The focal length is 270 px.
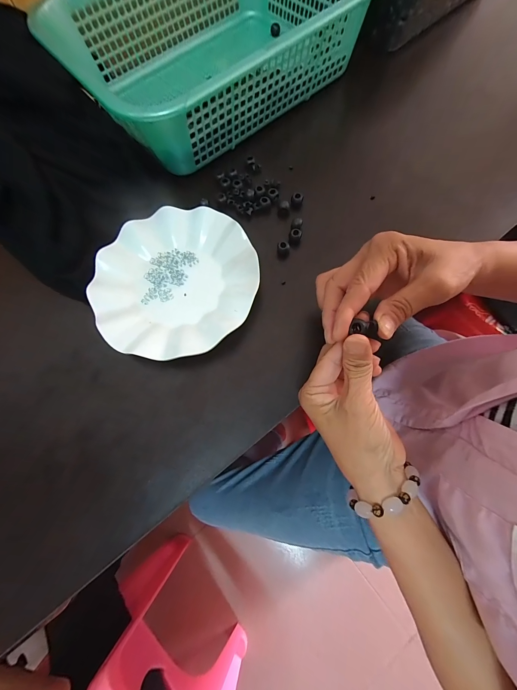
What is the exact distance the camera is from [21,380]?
29.6 centimetres

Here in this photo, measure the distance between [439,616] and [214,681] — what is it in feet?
2.37

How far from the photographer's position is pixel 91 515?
0.822 ft

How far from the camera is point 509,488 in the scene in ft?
0.56

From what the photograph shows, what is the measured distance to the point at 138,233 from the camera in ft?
1.06

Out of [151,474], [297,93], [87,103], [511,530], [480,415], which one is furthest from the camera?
[297,93]

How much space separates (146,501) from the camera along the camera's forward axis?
0.25 metres

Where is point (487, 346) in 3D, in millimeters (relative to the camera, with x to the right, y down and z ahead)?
(285, 1, 334)

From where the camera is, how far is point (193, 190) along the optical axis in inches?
13.87

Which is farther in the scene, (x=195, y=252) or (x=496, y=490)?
(x=195, y=252)

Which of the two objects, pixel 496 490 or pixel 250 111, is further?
pixel 250 111

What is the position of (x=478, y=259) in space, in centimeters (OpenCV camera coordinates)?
(17.8, -6.9, 21.7)

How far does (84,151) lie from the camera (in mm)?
306

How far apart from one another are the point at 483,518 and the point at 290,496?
1.000 feet

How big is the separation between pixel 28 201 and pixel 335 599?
1.56 metres

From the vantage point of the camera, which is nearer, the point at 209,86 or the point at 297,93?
the point at 209,86

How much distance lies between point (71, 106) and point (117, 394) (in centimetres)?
32.0

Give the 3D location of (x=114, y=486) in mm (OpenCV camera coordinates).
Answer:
(-138, 135, 258)

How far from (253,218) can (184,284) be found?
4.80 inches

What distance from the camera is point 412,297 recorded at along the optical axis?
0.20m

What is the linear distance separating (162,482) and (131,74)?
587 millimetres

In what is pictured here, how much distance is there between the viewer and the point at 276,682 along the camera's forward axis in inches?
35.97

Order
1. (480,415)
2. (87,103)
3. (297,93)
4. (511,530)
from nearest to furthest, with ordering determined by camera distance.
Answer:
(511,530) → (480,415) → (87,103) → (297,93)
